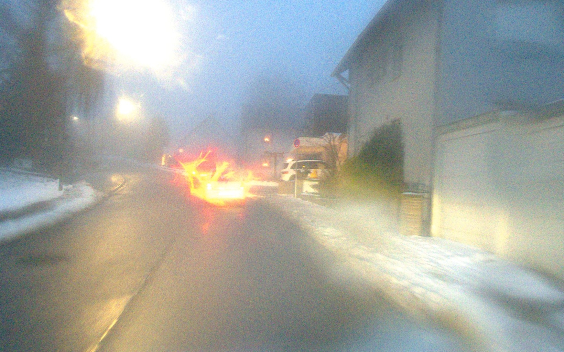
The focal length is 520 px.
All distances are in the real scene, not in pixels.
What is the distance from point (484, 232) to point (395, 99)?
9875 mm

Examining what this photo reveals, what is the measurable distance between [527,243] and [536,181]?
0.93m

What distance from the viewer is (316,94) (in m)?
33.0

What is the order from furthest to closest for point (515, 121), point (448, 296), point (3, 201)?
1. point (3, 201)
2. point (515, 121)
3. point (448, 296)

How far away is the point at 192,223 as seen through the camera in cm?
1384

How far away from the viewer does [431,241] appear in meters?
10.7

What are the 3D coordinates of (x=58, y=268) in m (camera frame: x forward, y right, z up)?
(8.01, -3.41, -1.35)

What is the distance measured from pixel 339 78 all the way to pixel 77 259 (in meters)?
20.2

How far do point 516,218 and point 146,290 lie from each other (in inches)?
230

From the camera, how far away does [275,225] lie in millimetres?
13833

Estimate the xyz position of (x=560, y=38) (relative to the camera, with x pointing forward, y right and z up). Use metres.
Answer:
(14.46, 7.75, 3.65)

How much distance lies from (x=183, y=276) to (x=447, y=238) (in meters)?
6.01

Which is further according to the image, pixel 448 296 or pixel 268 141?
pixel 268 141

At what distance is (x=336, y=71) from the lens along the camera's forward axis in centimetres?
2641

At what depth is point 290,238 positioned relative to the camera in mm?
11534

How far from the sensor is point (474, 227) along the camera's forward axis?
9860 mm

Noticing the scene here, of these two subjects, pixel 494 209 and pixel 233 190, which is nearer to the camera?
pixel 494 209

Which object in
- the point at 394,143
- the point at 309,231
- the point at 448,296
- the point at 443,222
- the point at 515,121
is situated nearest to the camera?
the point at 448,296

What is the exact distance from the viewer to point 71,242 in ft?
33.1

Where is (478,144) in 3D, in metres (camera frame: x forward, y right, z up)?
(9.85, 3.71, 0.57)

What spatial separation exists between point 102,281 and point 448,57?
11.0 metres

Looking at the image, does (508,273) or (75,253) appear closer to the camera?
(508,273)

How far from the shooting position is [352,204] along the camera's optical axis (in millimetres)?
17026
